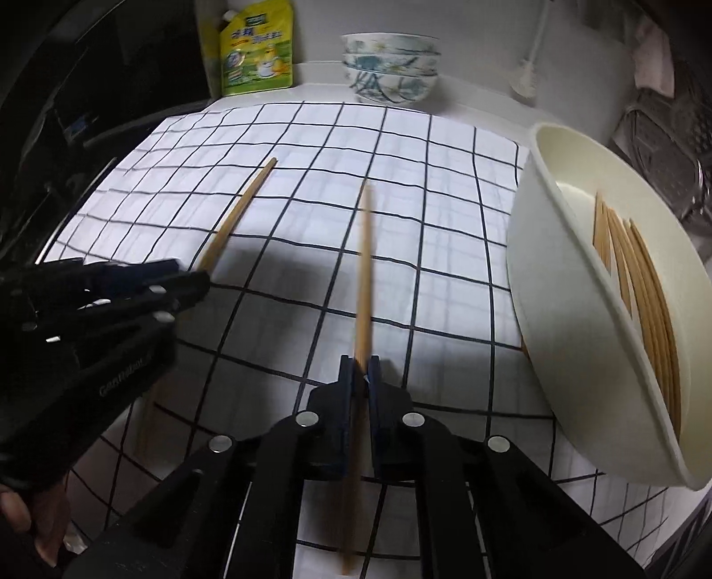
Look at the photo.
(1) I'm checking: the spot at 543,351 further than 5.9 centimeters from the camera? Write 1 for yes and 0 for no.
Solution: 1
(2) Check: the spot at 317,487 nearer than 17 centimeters to camera? Write 1 for yes and 0 for no.
Solution: 1
(3) If you stretched a string from the spot at 361,117 straight to the smooth cream bowl near 556,285, how long would it be (cm)? Reply in plain English.
Solution: Approximately 24.8 centimeters.
(4) Report the depth value at the smooth cream bowl near 556,285. Answer in cm. Reply in plain English.
Solution: I'd say 9.4 centimeters.
(5) Of the two, the spot at 259,86 and the spot at 204,412, which one is farther back? Reply in plain English.
Solution: The spot at 259,86 is further.
(6) From where this photo was taken, how far away is the spot at 411,321 (cm)? Reply in plain English.
Solution: It's roughly 14.4 centimeters from the lens.
(7) in the picture how much farther away the spot at 361,117 is than the spot at 402,306
Answer in cm. Reply in plain English.
Solution: About 8.9 centimeters further away.
(8) Judging from the image, how far is the spot at 259,86 from the spot at 402,306 (cm)? Reply in plain English.
Solution: Looks like 42.8 centimeters.
